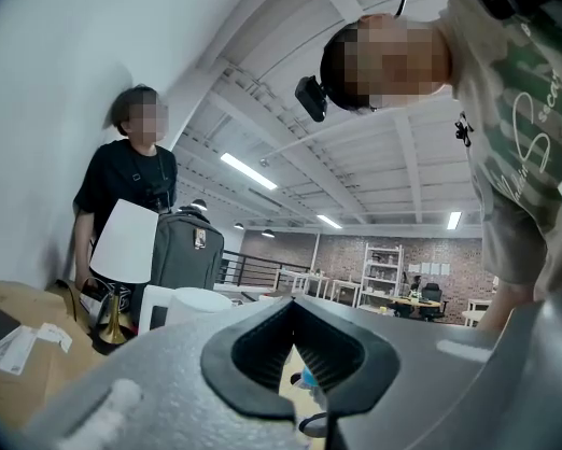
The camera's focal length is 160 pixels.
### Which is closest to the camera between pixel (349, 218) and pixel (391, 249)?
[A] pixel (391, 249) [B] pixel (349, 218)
[A]

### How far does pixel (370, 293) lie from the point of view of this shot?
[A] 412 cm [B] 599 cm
[A]

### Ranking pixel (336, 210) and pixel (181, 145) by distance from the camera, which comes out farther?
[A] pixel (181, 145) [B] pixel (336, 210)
[B]

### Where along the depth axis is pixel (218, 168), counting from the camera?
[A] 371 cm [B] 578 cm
[A]

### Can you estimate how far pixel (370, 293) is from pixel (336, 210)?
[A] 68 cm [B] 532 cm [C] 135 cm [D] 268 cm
[D]

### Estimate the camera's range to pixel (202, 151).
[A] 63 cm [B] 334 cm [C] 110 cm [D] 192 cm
[B]

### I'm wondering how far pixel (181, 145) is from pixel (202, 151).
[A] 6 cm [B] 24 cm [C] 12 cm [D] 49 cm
[D]

